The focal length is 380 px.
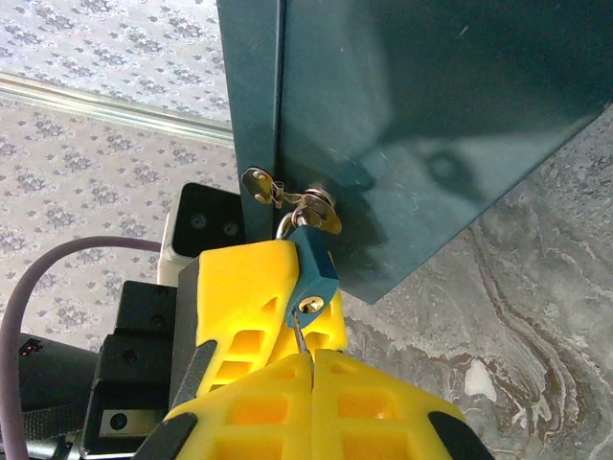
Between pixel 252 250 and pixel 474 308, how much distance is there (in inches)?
5.07

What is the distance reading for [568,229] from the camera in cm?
14.7

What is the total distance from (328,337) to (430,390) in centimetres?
11.8

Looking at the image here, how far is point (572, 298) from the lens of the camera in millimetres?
141

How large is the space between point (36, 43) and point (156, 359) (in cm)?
71.8

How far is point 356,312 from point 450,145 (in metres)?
0.271

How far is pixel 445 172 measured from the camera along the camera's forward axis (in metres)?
0.088

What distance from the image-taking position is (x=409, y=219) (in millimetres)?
110

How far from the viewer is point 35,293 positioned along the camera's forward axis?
2.137ft

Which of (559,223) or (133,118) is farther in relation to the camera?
(133,118)

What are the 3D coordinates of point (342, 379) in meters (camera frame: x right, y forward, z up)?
(0.007, 0.075, -0.030)

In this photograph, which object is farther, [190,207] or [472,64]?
[190,207]

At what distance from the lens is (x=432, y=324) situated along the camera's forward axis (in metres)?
0.224

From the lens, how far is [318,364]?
8.2 centimetres

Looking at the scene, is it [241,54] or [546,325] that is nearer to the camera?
[241,54]

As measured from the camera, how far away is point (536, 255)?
16.0 centimetres

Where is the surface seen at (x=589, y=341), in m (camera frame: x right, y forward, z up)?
(0.101, 0.132, -0.040)

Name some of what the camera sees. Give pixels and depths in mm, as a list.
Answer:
- padlock (314, 276): 109 mm
- key (302, 337): 120 mm
- box (441, 115): 76 mm
- brass hasp (287, 196): 129 mm
